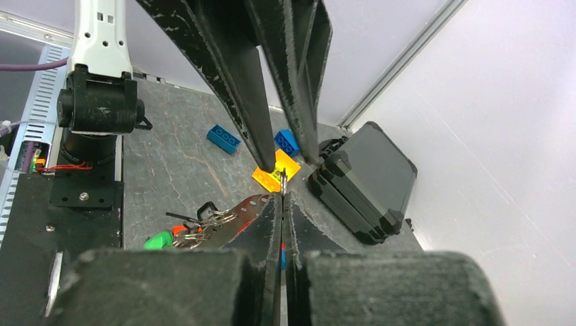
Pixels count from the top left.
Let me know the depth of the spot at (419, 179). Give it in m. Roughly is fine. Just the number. 0.83
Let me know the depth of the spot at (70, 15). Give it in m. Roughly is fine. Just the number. 0.56
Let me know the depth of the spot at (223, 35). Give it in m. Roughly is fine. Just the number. 0.13
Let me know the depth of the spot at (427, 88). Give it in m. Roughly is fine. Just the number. 0.84
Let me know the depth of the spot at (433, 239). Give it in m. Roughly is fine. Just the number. 0.78
